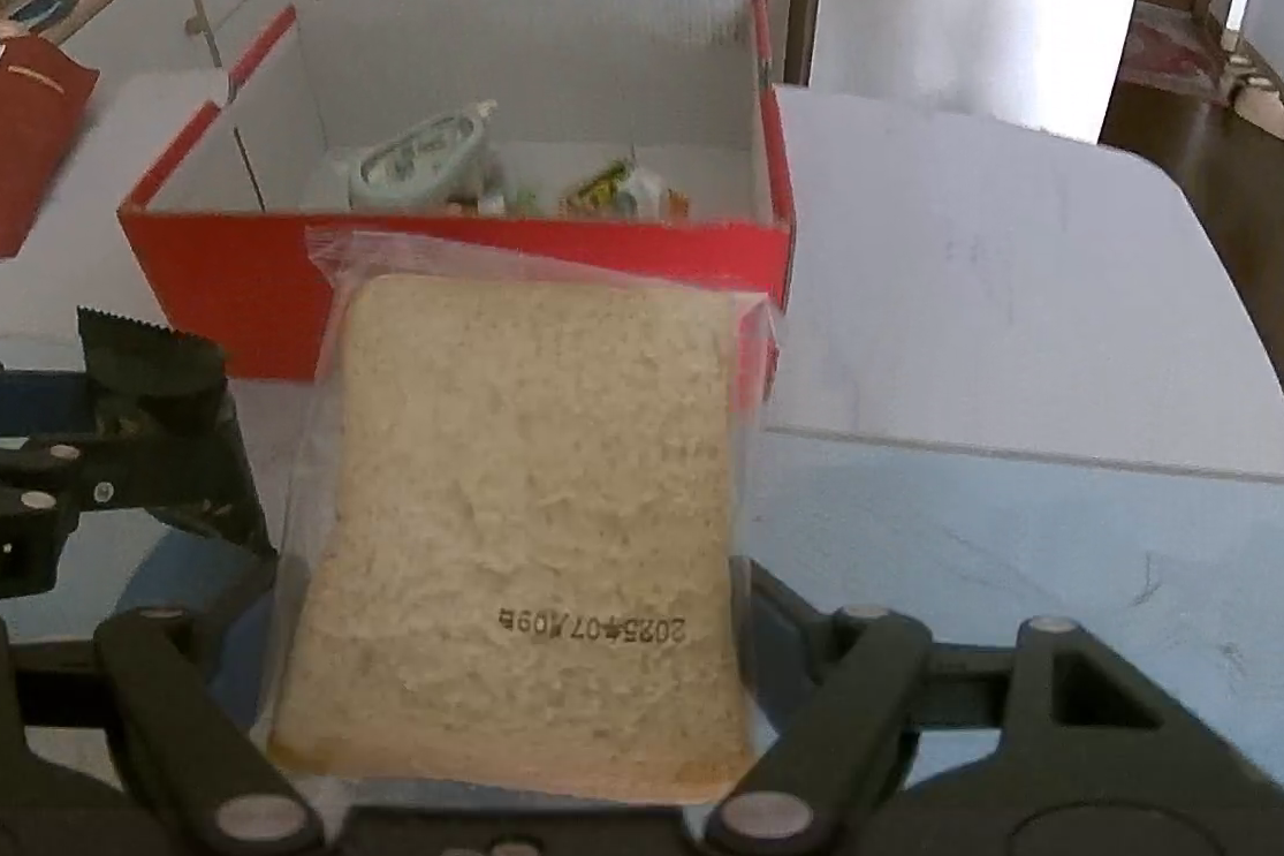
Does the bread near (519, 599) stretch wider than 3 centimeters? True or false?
true
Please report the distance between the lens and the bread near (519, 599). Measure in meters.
Approximately 0.117 meters.
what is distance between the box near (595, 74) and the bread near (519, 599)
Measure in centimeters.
Best guess: 40.9 centimeters.
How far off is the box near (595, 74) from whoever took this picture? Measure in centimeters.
About 47.0 centimeters.
